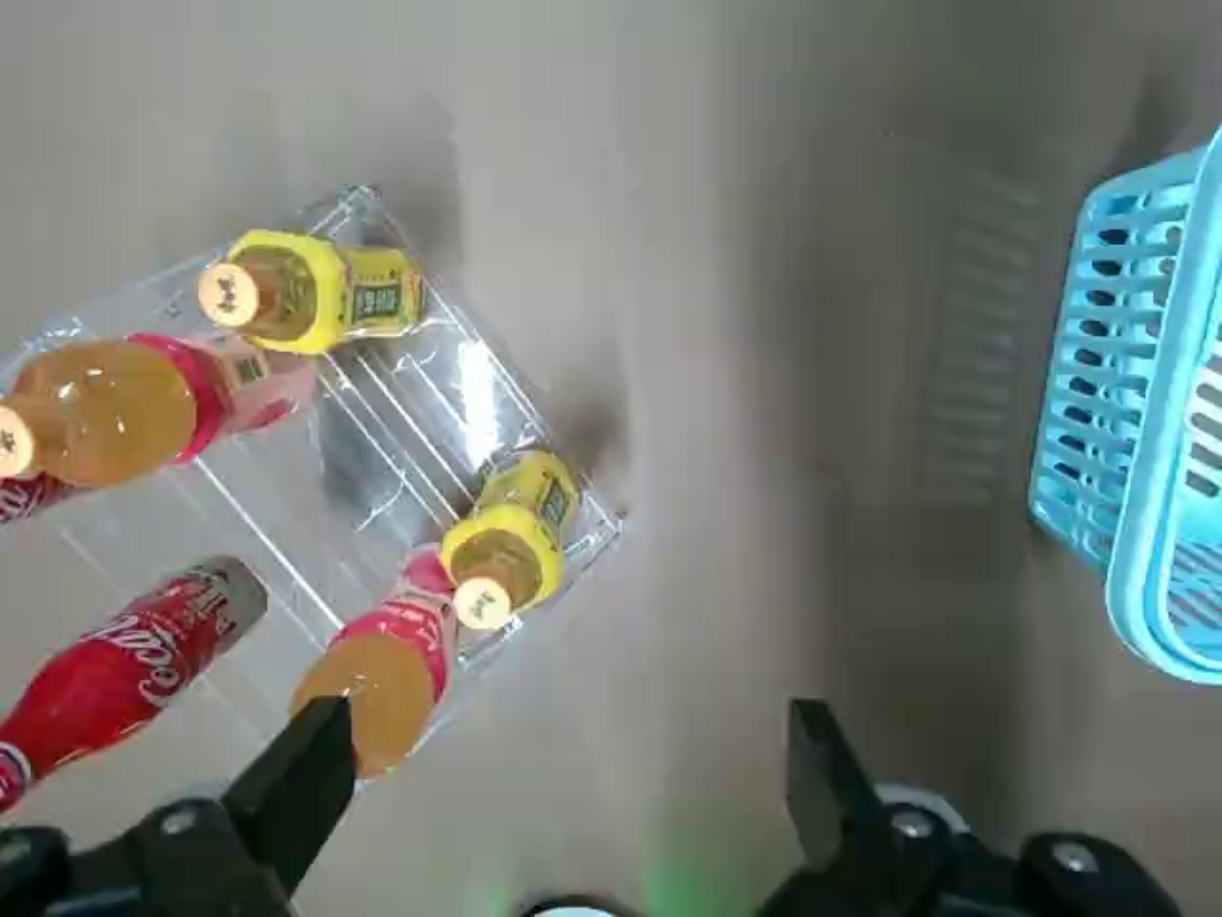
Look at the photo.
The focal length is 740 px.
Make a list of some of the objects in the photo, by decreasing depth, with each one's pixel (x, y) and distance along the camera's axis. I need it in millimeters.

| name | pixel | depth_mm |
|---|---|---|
| clear plastic tray | [327, 501] | 590 |
| light blue plastic basket | [1127, 459] | 439 |
| yellow label bottle | [506, 556] | 395 |
| pink label bottle | [237, 386] | 392 |
| yellow label bottle | [296, 293] | 366 |
| red Coca-Cola bottle | [21, 497] | 336 |
| red Coca-Cola bottle | [128, 669] | 336 |

